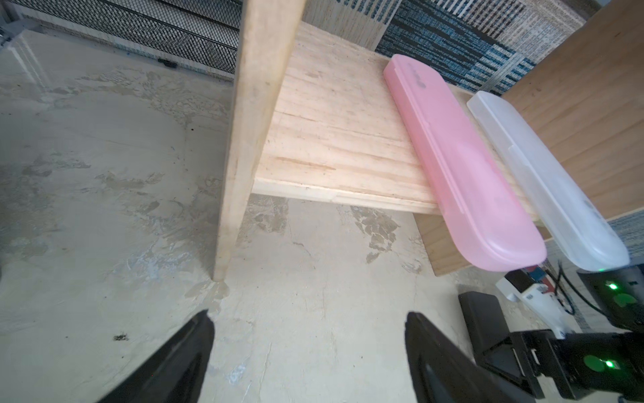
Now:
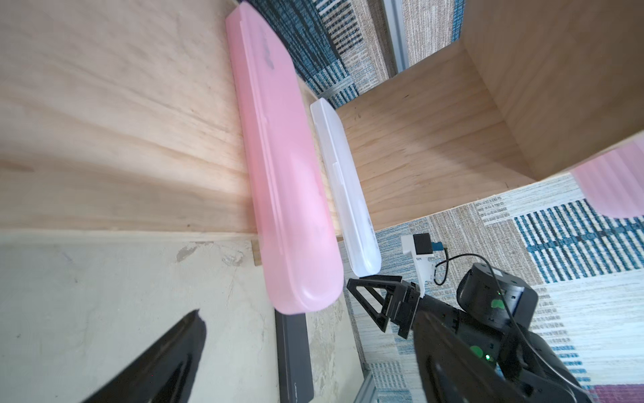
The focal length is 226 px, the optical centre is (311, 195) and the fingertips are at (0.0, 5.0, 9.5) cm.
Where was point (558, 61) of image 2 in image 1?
out of view
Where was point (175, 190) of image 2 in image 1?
[382, 176]
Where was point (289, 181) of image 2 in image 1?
[458, 162]
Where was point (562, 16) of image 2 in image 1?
out of view
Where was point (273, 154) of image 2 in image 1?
[440, 145]
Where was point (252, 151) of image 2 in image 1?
[422, 148]
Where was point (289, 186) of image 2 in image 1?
[459, 166]
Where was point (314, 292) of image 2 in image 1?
[506, 248]
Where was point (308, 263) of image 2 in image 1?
[494, 226]
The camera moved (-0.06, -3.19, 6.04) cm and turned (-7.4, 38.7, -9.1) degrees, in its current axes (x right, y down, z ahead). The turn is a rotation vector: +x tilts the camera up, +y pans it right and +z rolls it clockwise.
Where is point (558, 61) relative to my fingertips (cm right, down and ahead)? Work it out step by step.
In image 1: out of view, so can't triangulate
Depth by eye ≈ 16.1 cm
Right of the camera ≈ 17.7 cm
Down from the camera ≈ -8.9 cm
Offset = (right, down, depth) - fingertips = (17.7, -8.9, 16.1) - (0.0, 5.0, 9.5) = (17.7, -13.9, 6.6) cm
Is that point where the fingertips would close? no
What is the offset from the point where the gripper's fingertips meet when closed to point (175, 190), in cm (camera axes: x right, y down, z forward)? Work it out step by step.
In image 1: (382, 176)
Lens distortion: small
Corrected for the turn = (382, 176) rotated by (7.4, -38.7, 9.1) degrees = (228, 144)
Shift in x = 228 - 175 = 53 px
Pixels from centre = 228 - 311 = -83 px
Depth = (focal length · move right - pixels from centre · move ahead) / shift = (226 · (-0.06) - (-83) · 6.04) / 53 = (-13.56 - (-501.32)) / 53 = 487.76 / 53 = 9.2 cm
Right of the camera = (x - centre x) · depth / focal length = (175 - 311) · 9.2 / 226 = -5.5 cm
Down from the camera = (y - centre y) · depth / focal length = (190 - 195) · 9.2 / 226 = -0.2 cm
Offset = (right, down, depth) - fingertips = (-5.5, -0.2, 9.2) - (0.0, 5.0, 9.5) = (-5.5, -5.2, -0.3) cm
Is that point where the fingertips would close? no
